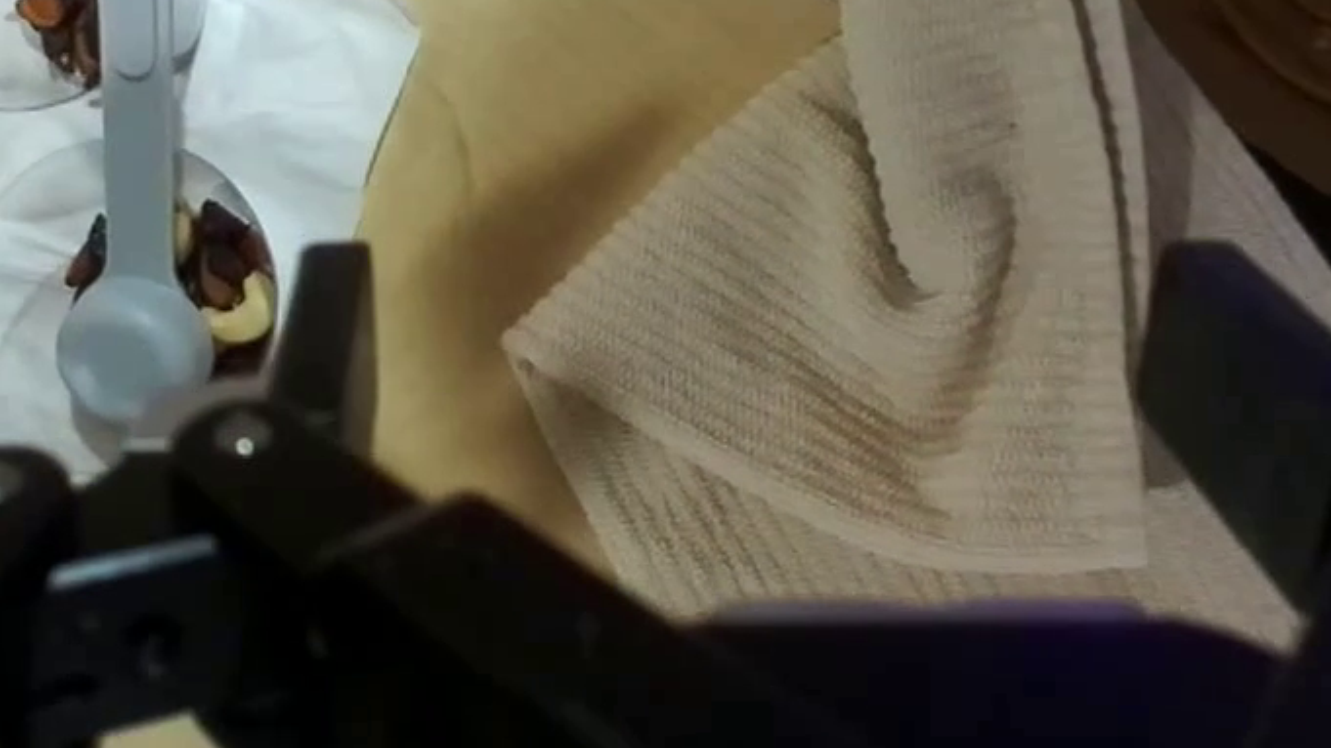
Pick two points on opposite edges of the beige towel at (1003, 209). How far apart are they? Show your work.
True size ≈ 18.0 cm
Endpoints: (619, 225), (1269, 198)
Apparent size = √((1269 - 619)² + (225 - 198)²) = 651 px
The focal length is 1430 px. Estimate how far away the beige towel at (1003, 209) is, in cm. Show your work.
Depth = focal length · true size / apparent size = 1430 · 18.0 / 651 = 39.5 cm
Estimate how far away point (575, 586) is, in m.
0.090
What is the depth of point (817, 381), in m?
0.393
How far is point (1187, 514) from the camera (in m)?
0.386
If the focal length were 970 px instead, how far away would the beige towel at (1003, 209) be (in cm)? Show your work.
Depth = focal length · true size / apparent size = 970 · 18.0 / 651 = 26.8 cm
